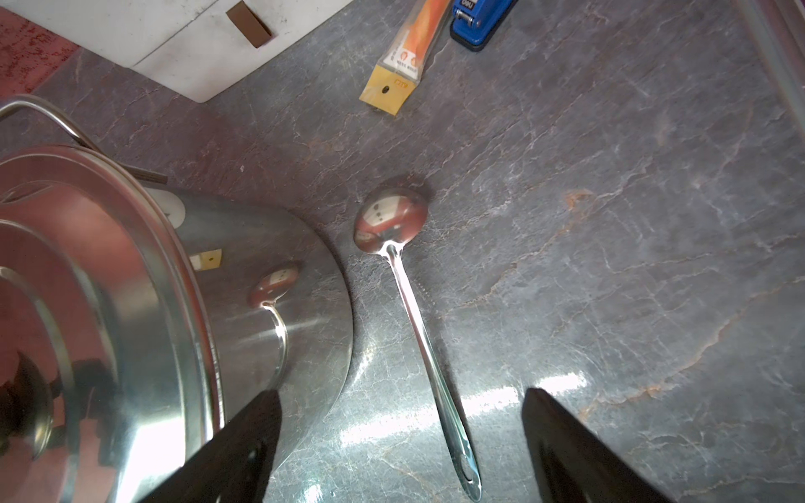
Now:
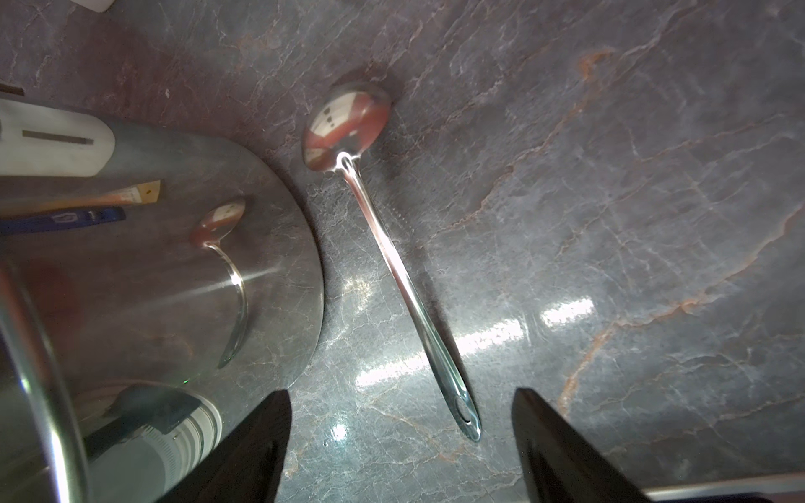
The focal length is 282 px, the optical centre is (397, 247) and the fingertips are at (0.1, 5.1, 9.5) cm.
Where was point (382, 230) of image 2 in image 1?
[415, 304]
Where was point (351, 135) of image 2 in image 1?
[395, 228]
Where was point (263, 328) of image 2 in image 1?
[293, 382]
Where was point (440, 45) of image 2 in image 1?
[466, 169]
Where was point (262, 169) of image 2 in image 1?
[312, 238]
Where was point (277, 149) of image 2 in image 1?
[327, 224]
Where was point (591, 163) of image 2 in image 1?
[575, 269]
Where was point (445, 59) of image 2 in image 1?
[469, 179]
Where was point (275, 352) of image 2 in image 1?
[301, 404]
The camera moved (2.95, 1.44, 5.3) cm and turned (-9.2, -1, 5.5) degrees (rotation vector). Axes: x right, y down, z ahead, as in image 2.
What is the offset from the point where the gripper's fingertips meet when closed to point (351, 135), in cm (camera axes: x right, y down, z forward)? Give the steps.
Same point in image 1: (395, 228)
Lens distortion: small, but non-square pixels can throw off triangulation
Depth by eye ≈ 18.7 cm
Right of the camera ≈ -3.0 cm
Down from the camera ≈ -6.9 cm
From the fingertips = (right, down, depth) - fingertips = (-3.0, -6.9, 18.7) - (0.1, 5.1, 9.5) = (-3.1, -12.0, 9.2) cm
Is that point where the fingertips would close? no
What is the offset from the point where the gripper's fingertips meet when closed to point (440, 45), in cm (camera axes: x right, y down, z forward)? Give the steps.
Same point in image 1: (466, 169)
Lens distortion: small, but non-square pixels can throw off triangulation
Depth by eye ≈ 19.0 cm
Right of the camera ≈ 2.9 cm
Down from the camera ≈ -12.7 cm
From the fingertips = (right, down, depth) - fingertips = (2.9, -12.7, 19.0) - (0.1, 5.1, 9.5) = (2.8, -17.8, 9.5) cm
Is that point where the fingertips would close? no
